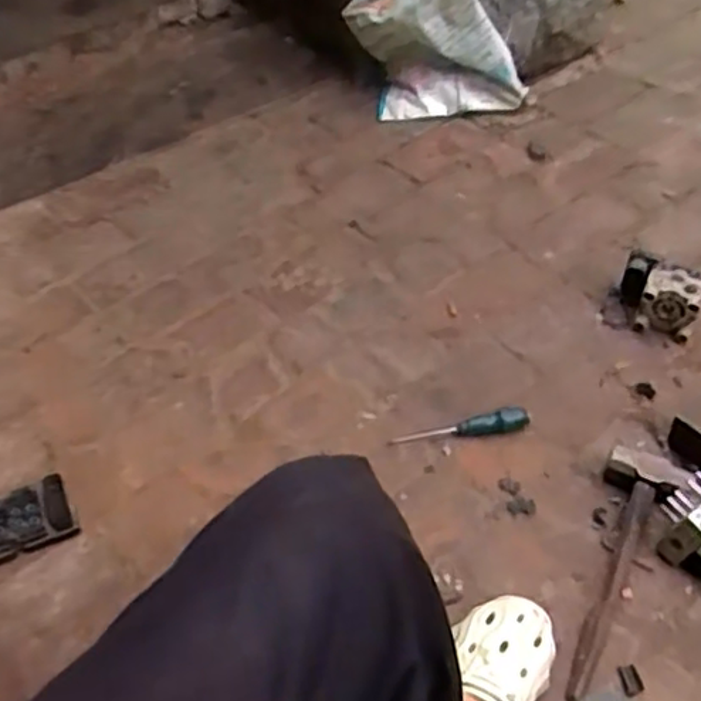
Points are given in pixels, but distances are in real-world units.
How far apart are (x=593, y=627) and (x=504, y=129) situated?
0.998m

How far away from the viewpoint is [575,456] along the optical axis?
107.6 centimetres

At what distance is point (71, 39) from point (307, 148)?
61.4 centimetres

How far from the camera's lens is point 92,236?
4.904 ft

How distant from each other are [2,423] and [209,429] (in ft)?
1.007

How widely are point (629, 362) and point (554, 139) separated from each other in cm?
56.2

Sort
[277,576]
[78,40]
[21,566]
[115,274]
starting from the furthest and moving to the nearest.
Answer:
[78,40] > [115,274] > [21,566] > [277,576]

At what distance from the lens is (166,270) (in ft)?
4.605

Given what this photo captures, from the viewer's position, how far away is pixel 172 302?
4.458 ft

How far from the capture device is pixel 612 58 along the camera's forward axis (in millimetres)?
1746

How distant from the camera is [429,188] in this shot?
1.490m

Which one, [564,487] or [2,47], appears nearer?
[564,487]

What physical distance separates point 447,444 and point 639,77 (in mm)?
1012

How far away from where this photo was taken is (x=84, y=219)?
1531mm

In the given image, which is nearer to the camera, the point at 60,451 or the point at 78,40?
the point at 60,451

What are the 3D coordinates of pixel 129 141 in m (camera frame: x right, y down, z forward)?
(-0.440, -0.417, 1.637)

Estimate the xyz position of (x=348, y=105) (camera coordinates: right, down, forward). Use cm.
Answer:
(-0.4, -51.0, 171.2)

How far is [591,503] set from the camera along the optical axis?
1022mm

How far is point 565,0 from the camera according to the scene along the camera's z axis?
5.252 feet

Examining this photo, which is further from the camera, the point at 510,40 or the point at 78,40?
the point at 78,40

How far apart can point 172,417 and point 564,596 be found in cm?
59.1

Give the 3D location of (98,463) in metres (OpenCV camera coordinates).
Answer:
(-0.349, 0.156, 1.123)

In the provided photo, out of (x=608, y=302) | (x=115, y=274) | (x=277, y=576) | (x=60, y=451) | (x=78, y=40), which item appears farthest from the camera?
(x=78, y=40)
